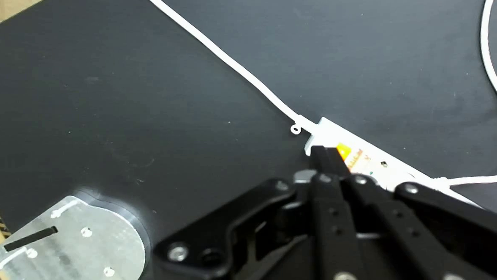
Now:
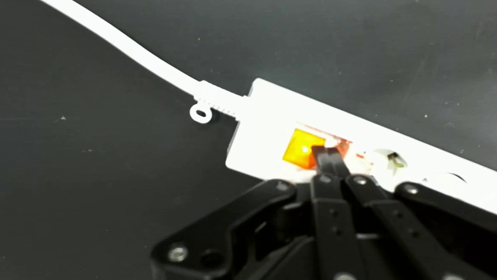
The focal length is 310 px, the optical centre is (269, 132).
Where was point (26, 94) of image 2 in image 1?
[217, 108]
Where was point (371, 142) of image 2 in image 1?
[374, 153]
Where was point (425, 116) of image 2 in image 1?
[404, 148]
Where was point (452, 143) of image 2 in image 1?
[417, 164]
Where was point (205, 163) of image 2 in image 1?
[290, 154]
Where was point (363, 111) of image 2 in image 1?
[373, 140]
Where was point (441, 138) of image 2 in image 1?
[411, 160]
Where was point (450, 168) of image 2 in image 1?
[409, 171]
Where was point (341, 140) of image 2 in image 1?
[360, 150]
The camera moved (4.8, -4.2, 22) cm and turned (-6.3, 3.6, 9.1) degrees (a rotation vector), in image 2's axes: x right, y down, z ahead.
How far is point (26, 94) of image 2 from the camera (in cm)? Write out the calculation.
Match in image 1: (217, 108)
Lens distortion: small
Without the rotation = (217, 108) rotated by (6.3, -3.6, -9.1) degrees = (190, 83)
Parallax in x = 190 - 26 = 164 px
Pixels from centre = 190 - 269 = -79 px
Depth = (focal length × move right - pixels from centre × move ahead) / parallax = (310 × 4.8 - (-79) × 22) / 164 = (1488 - (-1738)) / 164 = 3226 / 164 = 19.7 cm
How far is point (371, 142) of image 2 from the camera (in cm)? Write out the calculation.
Match in image 1: (374, 153)
Lens distortion: small
Without the rotation = (374, 153) rotated by (6.3, -3.6, -9.1) degrees = (352, 104)
Parallax in y = 104 - 142 = -38 px
Pixels from centre = 104 - 132 = -28 px
Depth = (focal length × move down - pixels from centre × move ahead) / parallax = (310 × (-4.2) - (-28) × 22) / (-38) = (-1302 - (-616)) / (-38) = -686 / (-38) = 18.1 cm
